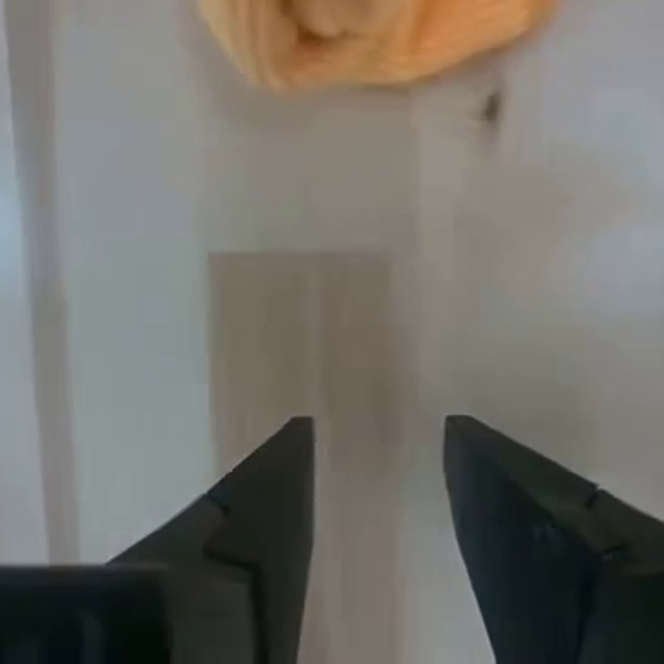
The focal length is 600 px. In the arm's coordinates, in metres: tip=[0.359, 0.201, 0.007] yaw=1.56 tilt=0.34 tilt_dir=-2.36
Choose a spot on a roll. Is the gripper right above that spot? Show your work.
Roll: at (366, 43)
Spot straight below the gripper: (393, 414)
Gap right in the picture ≈ -0.005 m
Gap up in the picture ≈ 0.072 m
Picture right, in the arm's axes = (cos(yaw), sin(yaw)) = (cos(1.56), sin(1.56)) = (0.011, 1.000)
Picture up, in the arm's axes = (-sin(yaw), cos(yaw)) = (-1.000, 0.011)
Move = gap right × picture right + gap up × picture up = -0.005 × (0.011, 1.000) + 0.072 × (-1.000, 0.011) = (-0.072, -0.004) m
Goal = tip + move = (0.359, 0.201) + (-0.072, -0.004) = (0.287, 0.197) m
Distance to move = √((-0.072)² + (-0.004)²) = 0.072 m
Lined up (within 0.02 m)? 0.072 ≥ 0.02, so no
